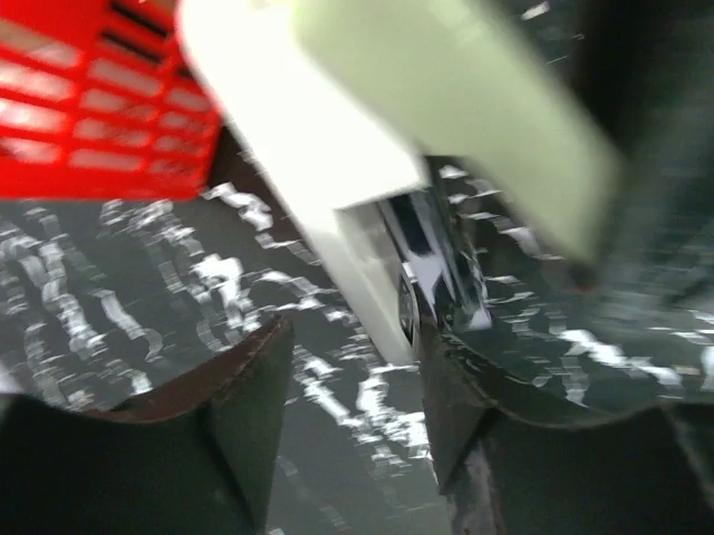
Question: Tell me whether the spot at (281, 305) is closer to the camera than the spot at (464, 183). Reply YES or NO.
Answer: NO

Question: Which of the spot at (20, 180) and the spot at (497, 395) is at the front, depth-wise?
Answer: Pretty sure it's the spot at (497, 395).

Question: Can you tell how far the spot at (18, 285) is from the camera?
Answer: The depth is 16.3 inches.

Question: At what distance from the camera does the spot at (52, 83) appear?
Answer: I'd estimate 7.5 inches.

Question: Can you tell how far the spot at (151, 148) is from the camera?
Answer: The spot at (151, 148) sits about 9.9 inches away.

